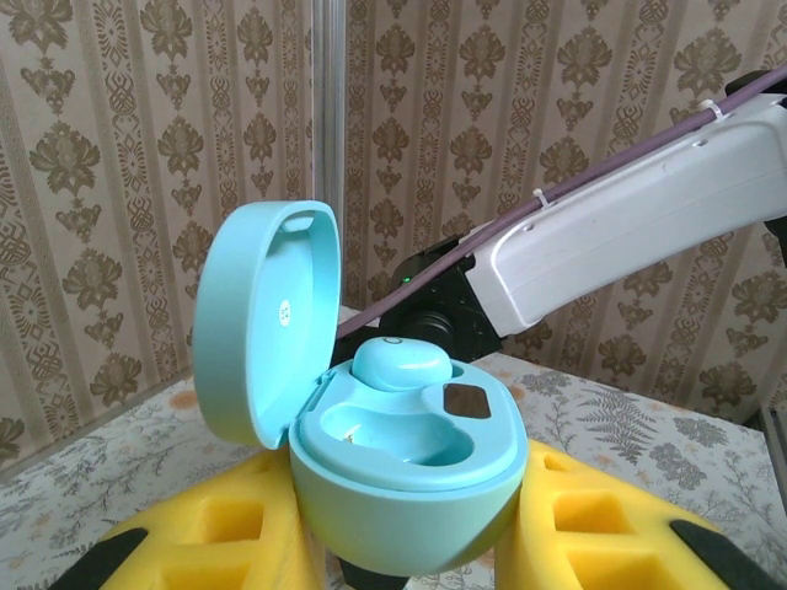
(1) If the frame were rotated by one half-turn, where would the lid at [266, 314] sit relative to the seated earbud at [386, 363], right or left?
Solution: right
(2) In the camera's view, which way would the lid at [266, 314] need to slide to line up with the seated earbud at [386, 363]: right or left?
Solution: right
